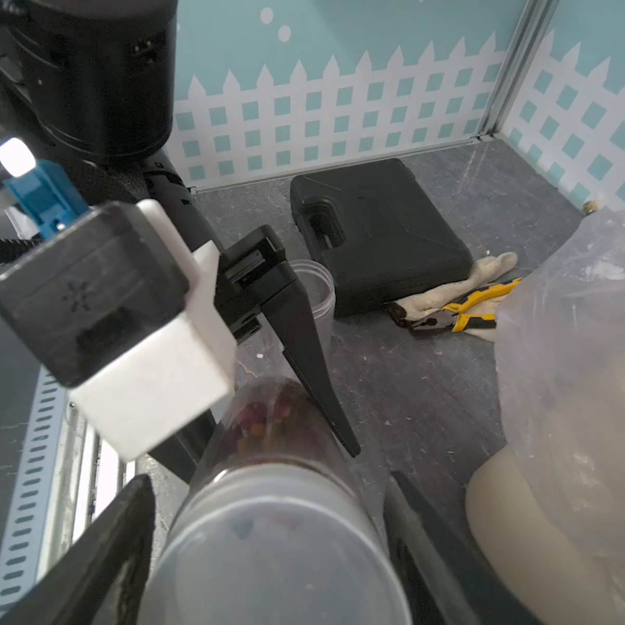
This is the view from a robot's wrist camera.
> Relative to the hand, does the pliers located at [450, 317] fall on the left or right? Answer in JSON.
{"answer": "right"}
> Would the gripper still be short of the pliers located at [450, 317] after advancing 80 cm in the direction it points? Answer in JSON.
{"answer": false}
